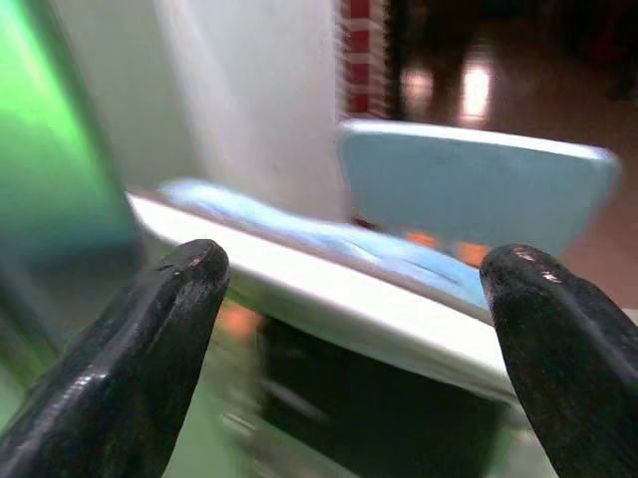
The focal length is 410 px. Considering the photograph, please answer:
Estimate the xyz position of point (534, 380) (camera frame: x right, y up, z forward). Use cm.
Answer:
(4.3, -2.9, 7.8)

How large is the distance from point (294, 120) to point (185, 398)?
2.447 ft

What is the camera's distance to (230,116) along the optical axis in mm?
806

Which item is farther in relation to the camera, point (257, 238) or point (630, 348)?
point (257, 238)

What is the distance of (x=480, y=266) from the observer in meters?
0.10

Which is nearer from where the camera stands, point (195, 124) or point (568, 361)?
point (568, 361)

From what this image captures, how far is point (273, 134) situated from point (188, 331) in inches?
30.02

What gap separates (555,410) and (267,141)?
2.592 feet

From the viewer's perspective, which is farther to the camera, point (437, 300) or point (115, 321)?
point (437, 300)

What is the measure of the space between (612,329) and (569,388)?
13 millimetres

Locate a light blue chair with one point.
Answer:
(470, 184)

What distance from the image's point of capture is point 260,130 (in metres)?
0.81

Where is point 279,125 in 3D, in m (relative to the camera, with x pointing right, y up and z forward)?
(-0.075, 0.213, 0.794)

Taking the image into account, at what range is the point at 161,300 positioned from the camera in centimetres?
7.0

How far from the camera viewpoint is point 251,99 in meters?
0.78

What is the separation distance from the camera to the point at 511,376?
8.7 cm

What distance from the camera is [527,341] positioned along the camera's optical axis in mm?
80

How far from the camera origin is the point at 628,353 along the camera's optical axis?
0.197 feet
